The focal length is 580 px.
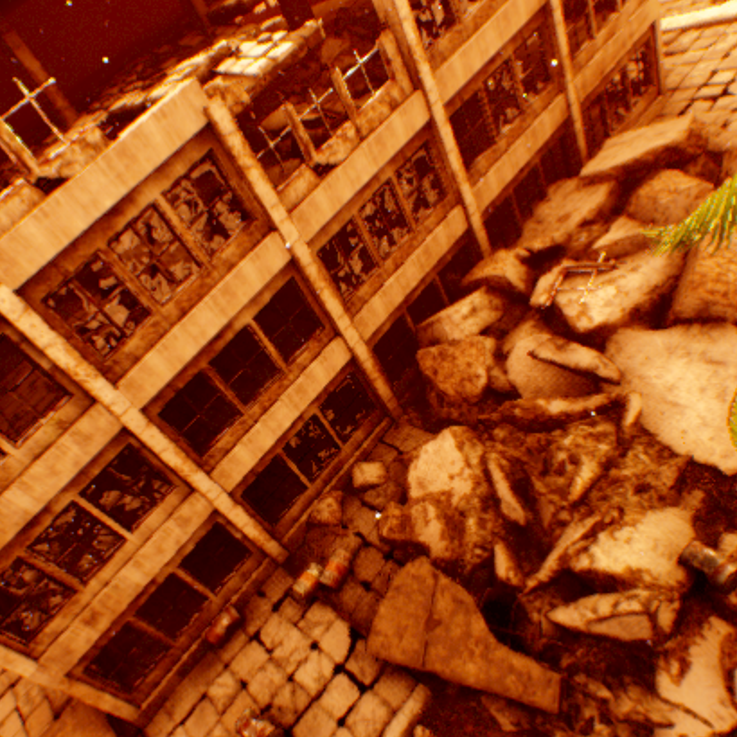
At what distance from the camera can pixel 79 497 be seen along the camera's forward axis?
10.6 meters

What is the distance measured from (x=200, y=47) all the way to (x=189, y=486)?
1262 centimetres

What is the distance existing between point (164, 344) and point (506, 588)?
322 inches

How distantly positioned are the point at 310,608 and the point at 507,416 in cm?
640

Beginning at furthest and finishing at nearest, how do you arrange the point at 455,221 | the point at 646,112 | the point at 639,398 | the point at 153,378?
1. the point at 646,112
2. the point at 455,221
3. the point at 639,398
4. the point at 153,378

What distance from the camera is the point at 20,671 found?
1032 centimetres

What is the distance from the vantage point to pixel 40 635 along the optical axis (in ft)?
34.7

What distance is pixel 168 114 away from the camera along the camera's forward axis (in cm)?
1042

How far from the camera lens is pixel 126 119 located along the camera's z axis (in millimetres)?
13900

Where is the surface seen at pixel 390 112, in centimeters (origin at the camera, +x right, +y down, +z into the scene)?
(45, -566, 1390)

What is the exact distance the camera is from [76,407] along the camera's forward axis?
10310 millimetres

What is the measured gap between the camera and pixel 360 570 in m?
13.3

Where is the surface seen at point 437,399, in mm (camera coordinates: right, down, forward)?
(1769, 914, 15162)

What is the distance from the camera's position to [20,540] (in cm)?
1003

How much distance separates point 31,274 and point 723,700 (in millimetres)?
12926

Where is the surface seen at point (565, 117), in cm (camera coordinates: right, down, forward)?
(564, -709, 1814)

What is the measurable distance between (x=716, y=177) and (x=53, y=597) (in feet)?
61.2

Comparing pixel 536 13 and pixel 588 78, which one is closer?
pixel 536 13

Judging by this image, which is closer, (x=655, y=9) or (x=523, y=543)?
(x=523, y=543)

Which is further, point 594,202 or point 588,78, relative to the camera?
point 588,78

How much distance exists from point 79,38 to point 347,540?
68.8 ft

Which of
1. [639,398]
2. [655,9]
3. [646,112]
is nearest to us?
[639,398]

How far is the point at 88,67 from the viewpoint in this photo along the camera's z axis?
2269cm
